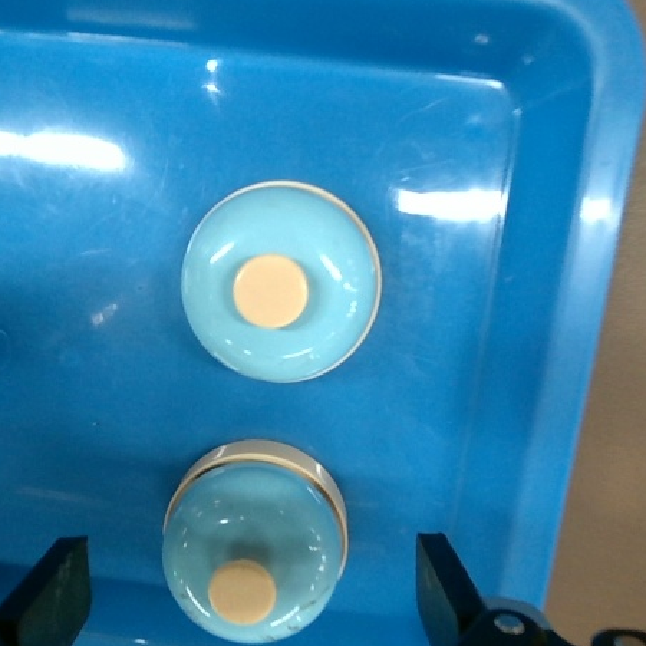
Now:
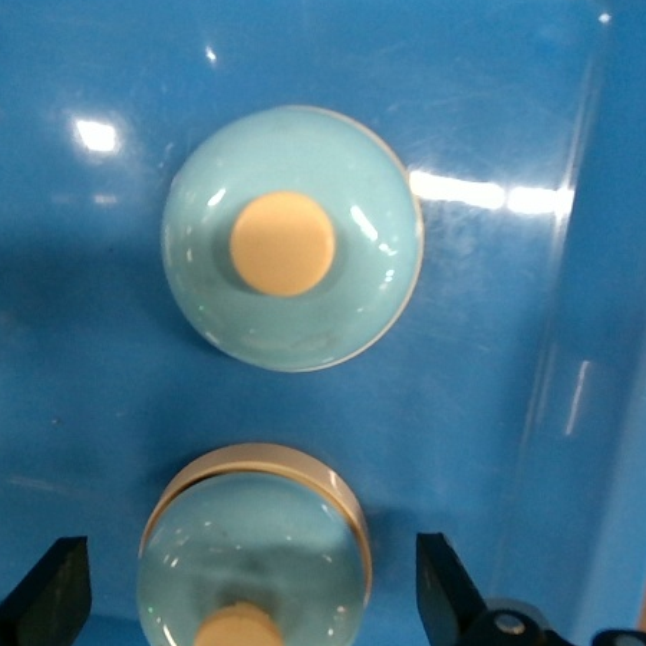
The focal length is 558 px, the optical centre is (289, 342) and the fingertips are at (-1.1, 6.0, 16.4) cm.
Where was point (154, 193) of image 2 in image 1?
[174, 244]
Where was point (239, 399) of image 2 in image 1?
[242, 404]
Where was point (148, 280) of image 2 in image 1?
[171, 310]
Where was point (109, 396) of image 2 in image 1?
[139, 403]
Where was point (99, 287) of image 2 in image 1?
[132, 317]
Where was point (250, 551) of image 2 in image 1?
[250, 521]
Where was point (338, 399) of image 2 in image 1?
[319, 403]
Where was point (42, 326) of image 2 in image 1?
[86, 348]
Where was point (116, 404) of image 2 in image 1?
[145, 408]
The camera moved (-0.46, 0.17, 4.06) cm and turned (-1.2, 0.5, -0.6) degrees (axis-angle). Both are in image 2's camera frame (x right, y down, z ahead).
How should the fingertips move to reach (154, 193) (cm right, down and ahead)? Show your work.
Same point in image 1: (174, 244)
Lens distortion: small
Without the rotation = (174, 244) rotated by (1.2, -0.5, 0.6) degrees = (170, 230)
Parallax in y = 230 − 193 = 37 px
Pixels from centre = 230 − 342 = -112 px
Depth = (focal length × move down − pixels from centre × move ahead) / parallax = (558 × 0.17 − (-112) × 4.06) / 37 = (94.86 − (-454.72)) / 37 = 549.58 / 37 = 14.9 cm
Right of the camera = (x − centre x) × depth / focal length = (154 − 289) × 14.9 / 558 = -3.6 cm
Down from the camera = (y − centre y) × depth / focal length = (193 − 342) × 14.9 / 558 = -4.0 cm
Offset = (right, down, depth) − fingertips = (-3.6, -4.0, 14.9) − (-1.1, 6.0, 16.4) = (-2.5, -10.0, -1.5) cm
Between the fingers? no
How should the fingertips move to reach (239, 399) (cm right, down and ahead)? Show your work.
Same point in image 1: (242, 404)
Lens distortion: small
Without the rotation = (242, 404) rotated by (1.2, -0.5, 0.6) degrees = (237, 392)
Parallax in y = 392 − 399 = -7 px, too small to triangulate
Depth ≈ 15.4 cm
Right of the camera = (x − centre x) × depth / focal length = (239 − 289) × 15.4 / 558 = -1.4 cm
Down from the camera = (y − centre y) × depth / focal length = (399 − 342) × 15.4 / 558 = 1.6 cm
Offset = (right, down, depth) − fingertips = (-1.4, 1.6, 15.4) − (-1.1, 6.0, 16.4) = (-0.3, -4.4, -1.0) cm
Between the fingers? no
